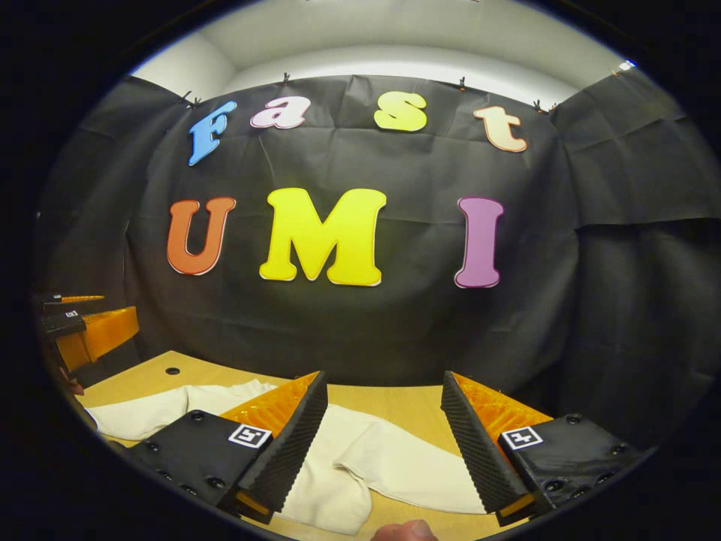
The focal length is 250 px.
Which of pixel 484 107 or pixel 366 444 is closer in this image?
pixel 366 444

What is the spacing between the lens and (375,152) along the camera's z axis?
0.67 metres

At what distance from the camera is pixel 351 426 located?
0.42m

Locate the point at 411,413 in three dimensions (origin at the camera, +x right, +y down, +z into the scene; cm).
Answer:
(11.7, 39.9, 48.5)

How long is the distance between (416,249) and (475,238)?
7.36 inches

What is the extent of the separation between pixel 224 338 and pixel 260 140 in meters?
0.76

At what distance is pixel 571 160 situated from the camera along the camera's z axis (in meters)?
0.59

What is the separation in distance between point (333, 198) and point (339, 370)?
568 mm

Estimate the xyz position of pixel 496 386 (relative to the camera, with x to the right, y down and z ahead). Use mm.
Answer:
(442, 442, 622)

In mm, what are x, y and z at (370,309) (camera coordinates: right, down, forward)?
(27, 122, 647)

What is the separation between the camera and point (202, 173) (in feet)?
2.18

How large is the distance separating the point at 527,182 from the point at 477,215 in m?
0.28

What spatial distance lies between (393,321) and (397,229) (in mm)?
289

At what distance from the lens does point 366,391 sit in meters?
0.61

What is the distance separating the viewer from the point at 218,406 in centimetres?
41.7

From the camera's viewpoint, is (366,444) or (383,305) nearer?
(366,444)

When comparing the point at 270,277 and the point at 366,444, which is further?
the point at 270,277

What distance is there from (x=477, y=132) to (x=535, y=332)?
2.720 feet

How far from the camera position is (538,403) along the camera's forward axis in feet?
1.97

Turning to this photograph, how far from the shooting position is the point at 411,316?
64.7 cm

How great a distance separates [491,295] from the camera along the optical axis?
0.64 m
